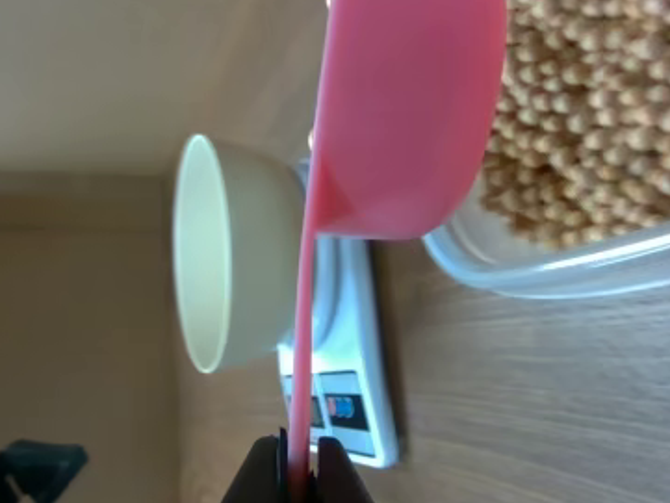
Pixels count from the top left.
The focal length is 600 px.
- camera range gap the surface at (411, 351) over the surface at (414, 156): 252 millimetres
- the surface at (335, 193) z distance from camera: 113 millimetres
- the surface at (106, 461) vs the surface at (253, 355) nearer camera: the surface at (253, 355)
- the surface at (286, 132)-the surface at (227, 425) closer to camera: the surface at (286, 132)
